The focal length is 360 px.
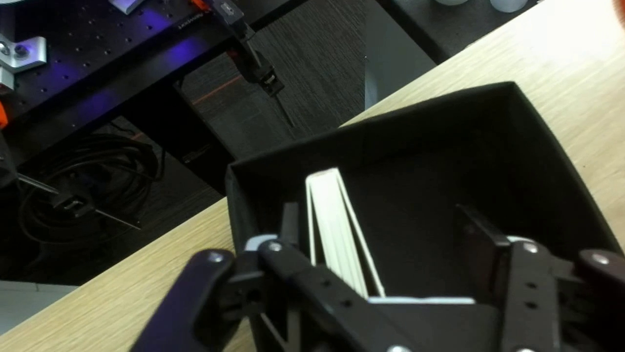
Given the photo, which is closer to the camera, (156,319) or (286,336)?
(156,319)

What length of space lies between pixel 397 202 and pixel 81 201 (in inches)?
14.48

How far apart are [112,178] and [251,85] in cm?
75.8

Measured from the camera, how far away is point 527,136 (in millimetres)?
185

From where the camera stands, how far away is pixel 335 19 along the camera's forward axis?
1.226 metres

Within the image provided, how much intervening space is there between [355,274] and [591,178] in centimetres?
19.0

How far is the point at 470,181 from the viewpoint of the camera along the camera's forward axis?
227mm

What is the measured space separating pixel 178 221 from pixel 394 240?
3.156 feet

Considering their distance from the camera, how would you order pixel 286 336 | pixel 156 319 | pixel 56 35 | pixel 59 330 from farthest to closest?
1. pixel 56 35
2. pixel 59 330
3. pixel 286 336
4. pixel 156 319

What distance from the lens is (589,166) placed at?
0.226 m

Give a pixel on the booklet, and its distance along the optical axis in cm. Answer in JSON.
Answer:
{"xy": [334, 225], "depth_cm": 13.1}

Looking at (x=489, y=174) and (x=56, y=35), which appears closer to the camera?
(x=489, y=174)

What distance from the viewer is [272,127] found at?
1.143m

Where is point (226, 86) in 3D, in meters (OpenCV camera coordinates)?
(-0.291, -0.309, 1.218)

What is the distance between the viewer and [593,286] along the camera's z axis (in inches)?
4.33

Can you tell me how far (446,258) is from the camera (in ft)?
0.707

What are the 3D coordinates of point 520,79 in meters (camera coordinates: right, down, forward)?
(0.146, -0.069, 0.252)

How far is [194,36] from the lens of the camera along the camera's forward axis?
37.9 centimetres
